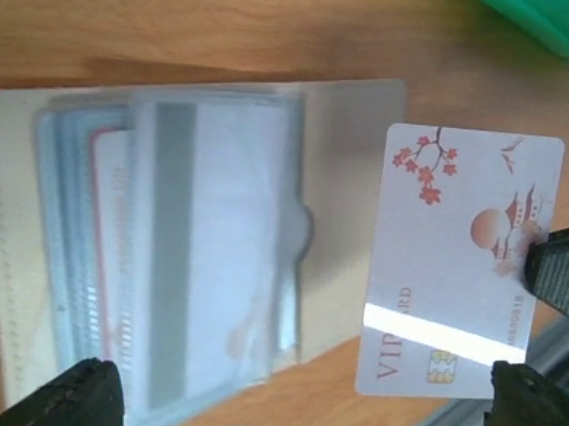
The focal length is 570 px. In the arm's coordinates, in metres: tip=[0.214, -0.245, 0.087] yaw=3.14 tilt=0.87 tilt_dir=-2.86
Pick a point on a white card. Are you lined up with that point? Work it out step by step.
White card: at (467, 195)
Where the gripper would land if lowered vertically: (93, 282)
Error right in the picture ≈ 0.089 m
Error up in the picture ≈ 0.014 m
Picture right, in the arm's axes = (cos(yaw), sin(yaw)) = (cos(3.14), sin(3.14)) = (-1.000, 0.002)
Picture up, in the arm's axes = (-sin(yaw), cos(yaw)) = (-0.002, -1.000)
Move = error right × picture right + error up × picture up = 0.089 × (-1.000, 0.002) + 0.014 × (-0.002, -1.000) = (-0.089, -0.014) m
Target = tip + move = (0.214, -0.245) + (-0.089, -0.014) = (0.125, -0.259) m
Distance to move = √((-0.089)² + (-0.014)²) = 0.090 m
Lined up (within 0.02 m)? 0.090 ≥ 0.02, so no
